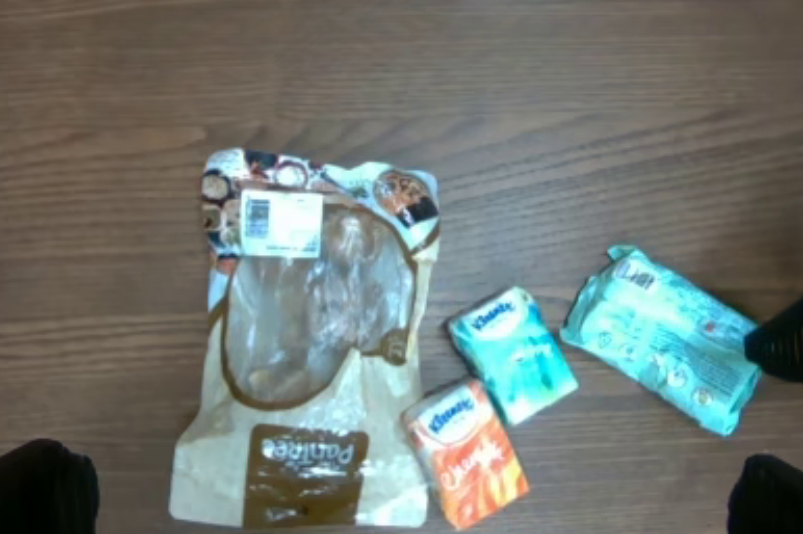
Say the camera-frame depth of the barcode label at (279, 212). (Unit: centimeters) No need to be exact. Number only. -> 41
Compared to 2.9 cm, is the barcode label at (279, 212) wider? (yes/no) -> Yes.
